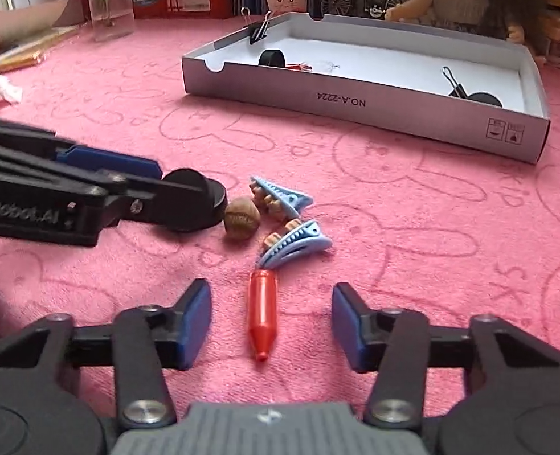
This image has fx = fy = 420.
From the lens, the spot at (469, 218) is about 22.0 centimetres away.
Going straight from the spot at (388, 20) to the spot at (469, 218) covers 34.0 centimetres.
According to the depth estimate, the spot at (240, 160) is 27.3 centimetres from the camera.
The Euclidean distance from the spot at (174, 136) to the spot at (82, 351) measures 23.8 centimetres.
